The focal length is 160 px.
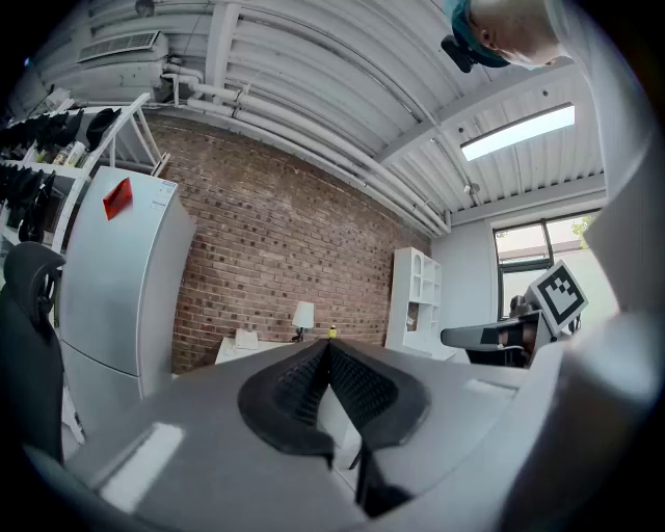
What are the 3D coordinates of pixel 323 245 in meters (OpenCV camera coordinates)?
(-0.057, -0.177, 1.539)

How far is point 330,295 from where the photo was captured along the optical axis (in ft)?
5.003

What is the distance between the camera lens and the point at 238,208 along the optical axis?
1.146 metres

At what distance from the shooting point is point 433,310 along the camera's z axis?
2170 millimetres

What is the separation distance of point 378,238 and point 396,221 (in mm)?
571

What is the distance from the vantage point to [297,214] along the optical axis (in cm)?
142.3

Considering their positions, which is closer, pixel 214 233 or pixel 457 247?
pixel 214 233

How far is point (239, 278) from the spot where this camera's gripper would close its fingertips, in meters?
1.221

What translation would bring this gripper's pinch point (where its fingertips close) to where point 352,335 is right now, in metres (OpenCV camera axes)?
(0.247, 0.731, 1.508)

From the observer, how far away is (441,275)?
2368 millimetres

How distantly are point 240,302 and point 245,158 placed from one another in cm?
128.6

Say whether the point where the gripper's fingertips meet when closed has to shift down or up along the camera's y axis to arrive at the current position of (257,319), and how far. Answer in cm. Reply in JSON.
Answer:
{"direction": "down", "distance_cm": 39.2}

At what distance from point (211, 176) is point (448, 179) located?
2885mm

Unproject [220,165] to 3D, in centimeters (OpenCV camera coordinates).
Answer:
(-94.3, -85.2, 107.3)

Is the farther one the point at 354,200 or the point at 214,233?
the point at 354,200

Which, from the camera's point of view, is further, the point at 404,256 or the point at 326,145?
the point at 404,256

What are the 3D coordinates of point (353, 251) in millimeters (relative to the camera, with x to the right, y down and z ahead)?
(273, -130, 1737)

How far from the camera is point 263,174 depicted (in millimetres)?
1277

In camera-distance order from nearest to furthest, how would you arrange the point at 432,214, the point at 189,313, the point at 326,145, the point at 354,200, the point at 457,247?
the point at 189,313 → the point at 326,145 → the point at 354,200 → the point at 432,214 → the point at 457,247

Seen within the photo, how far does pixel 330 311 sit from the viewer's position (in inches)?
59.29

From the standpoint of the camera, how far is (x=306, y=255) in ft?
4.684

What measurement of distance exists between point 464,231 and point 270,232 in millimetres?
3163

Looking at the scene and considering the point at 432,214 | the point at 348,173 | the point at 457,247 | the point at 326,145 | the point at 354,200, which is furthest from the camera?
the point at 457,247

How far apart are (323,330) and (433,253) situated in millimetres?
2606

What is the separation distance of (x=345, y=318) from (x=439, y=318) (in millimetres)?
1911

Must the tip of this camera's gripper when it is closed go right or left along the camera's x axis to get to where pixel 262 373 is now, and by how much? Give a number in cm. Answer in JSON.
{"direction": "left", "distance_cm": 3.7}

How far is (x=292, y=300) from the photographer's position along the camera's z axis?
131.7cm
